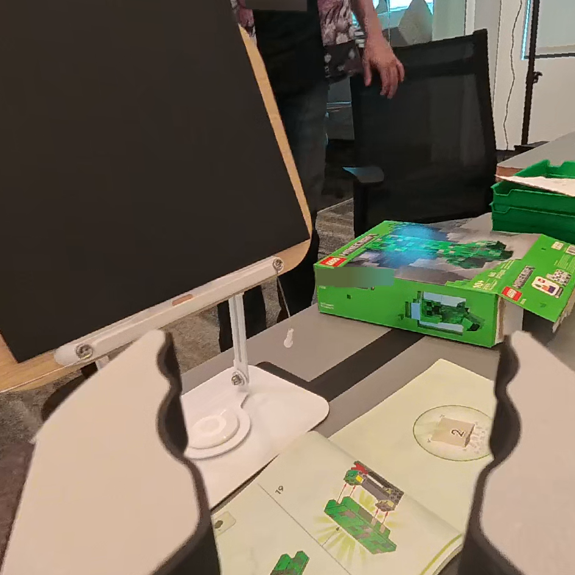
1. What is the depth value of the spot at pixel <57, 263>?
38.1 cm
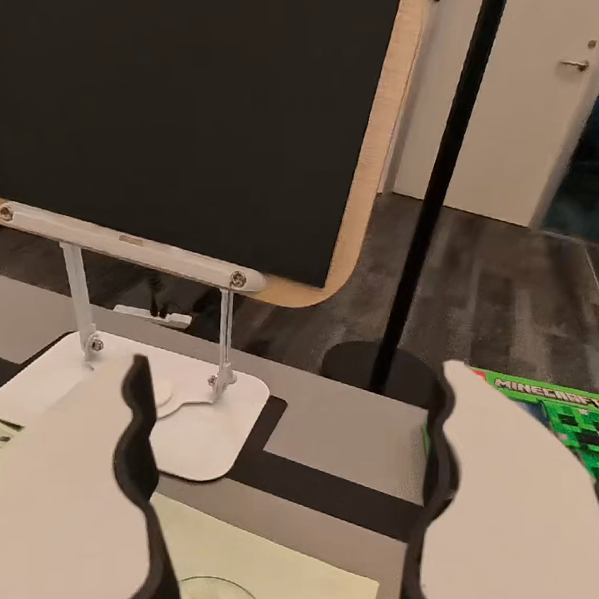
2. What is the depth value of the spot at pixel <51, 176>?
45.5 cm
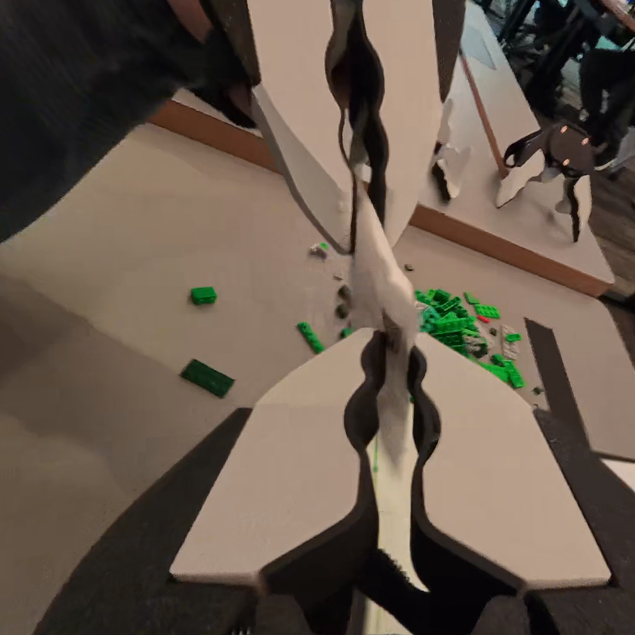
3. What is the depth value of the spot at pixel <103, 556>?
6.8 cm
